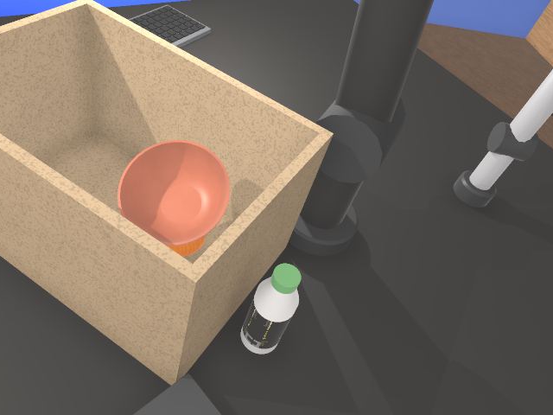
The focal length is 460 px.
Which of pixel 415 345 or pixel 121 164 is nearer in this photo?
pixel 415 345

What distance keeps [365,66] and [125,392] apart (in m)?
0.442

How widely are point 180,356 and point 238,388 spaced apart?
0.110 meters

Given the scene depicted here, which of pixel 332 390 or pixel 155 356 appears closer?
pixel 155 356

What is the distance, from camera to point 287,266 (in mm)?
495

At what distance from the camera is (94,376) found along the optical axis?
1.659ft

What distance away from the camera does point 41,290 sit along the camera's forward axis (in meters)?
0.557

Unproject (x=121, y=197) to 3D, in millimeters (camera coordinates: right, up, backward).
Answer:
(-186, 12, -550)

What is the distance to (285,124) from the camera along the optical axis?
54.7cm

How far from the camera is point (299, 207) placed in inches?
23.86

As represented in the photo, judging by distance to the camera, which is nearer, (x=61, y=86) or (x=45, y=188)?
(x=45, y=188)

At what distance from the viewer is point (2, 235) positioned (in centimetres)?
52.7

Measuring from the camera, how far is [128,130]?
27.77 inches

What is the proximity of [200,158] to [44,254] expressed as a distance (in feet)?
0.696

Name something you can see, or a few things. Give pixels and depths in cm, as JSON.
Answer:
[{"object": "bottle", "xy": [271, 309], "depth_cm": 49.9}, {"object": "bowl", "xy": [174, 191], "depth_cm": 60.0}]

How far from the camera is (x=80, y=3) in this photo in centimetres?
59.6

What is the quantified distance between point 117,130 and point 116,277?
358 millimetres

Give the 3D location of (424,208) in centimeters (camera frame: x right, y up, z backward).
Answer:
(26.2, -0.2, -82.6)
